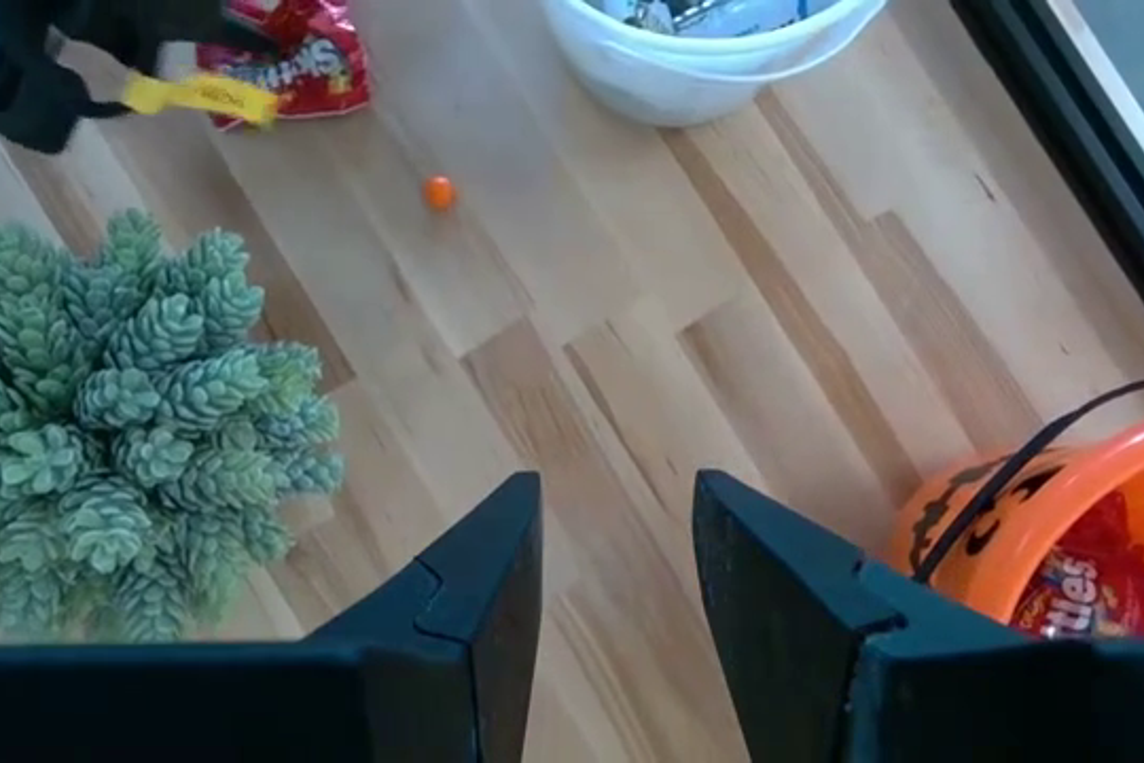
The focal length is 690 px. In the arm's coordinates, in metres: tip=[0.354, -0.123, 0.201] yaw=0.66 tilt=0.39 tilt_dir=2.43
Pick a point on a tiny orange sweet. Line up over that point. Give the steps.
Tiny orange sweet: at (439, 193)
Where the gripper would land: (623, 429)
Gap right in the picture ≈ -0.086 m
Gap up in the picture ≈ 0.110 m
Picture right, in the arm's axes = (cos(yaw), sin(yaw)) = (cos(0.66), sin(0.66)) = (0.790, 0.613)
Picture up, in the arm's axes = (-sin(yaw), cos(yaw)) = (-0.613, 0.790)
Move = gap right × picture right + gap up × picture up = -0.086 × (0.790, 0.613) + 0.110 × (-0.613, 0.790) = (-0.135, 0.034) m
Goal = tip + move = (0.354, -0.123) + (-0.135, 0.034) = (0.219, -0.089) m
Length of the move = √((-0.135)² + 0.034²) = 0.139 m
Lined up before moving (within 0.02 m)? 0.139 ≥ 0.02, so no
